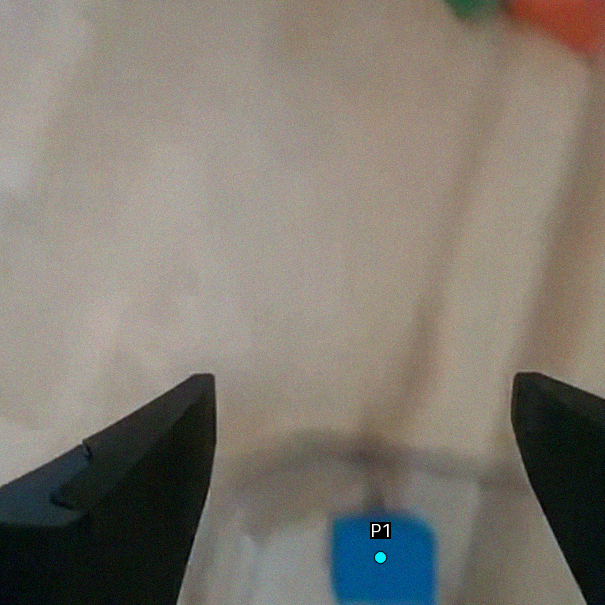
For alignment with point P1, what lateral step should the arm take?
right 1.7 cm
